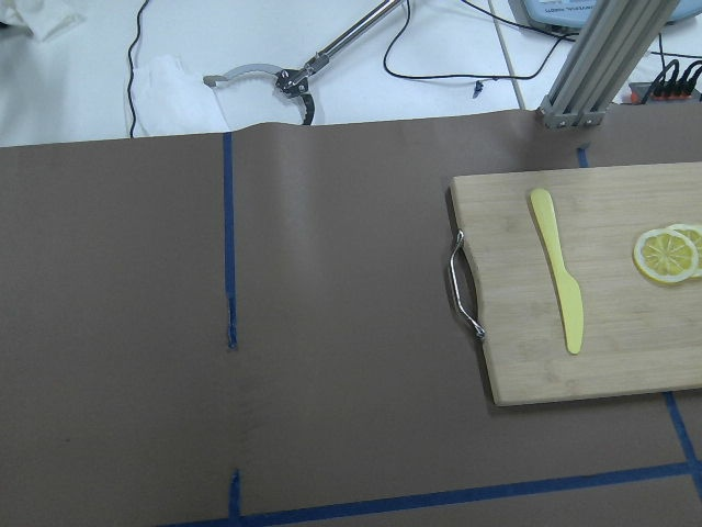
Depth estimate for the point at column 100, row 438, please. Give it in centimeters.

Roughly 44.6 cm

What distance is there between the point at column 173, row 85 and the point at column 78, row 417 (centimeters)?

Roughly 48.6 cm

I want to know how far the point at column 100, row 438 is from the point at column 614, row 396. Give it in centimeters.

Roughly 46.5 cm

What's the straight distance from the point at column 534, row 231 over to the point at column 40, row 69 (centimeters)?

Roughly 72.8 cm

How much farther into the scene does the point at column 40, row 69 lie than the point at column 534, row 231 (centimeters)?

Roughly 22.6 cm

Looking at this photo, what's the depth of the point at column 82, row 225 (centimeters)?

Roughly 52.9 cm

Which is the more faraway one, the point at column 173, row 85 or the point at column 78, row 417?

The point at column 173, row 85

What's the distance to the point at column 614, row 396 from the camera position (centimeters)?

Roughly 47.1 cm

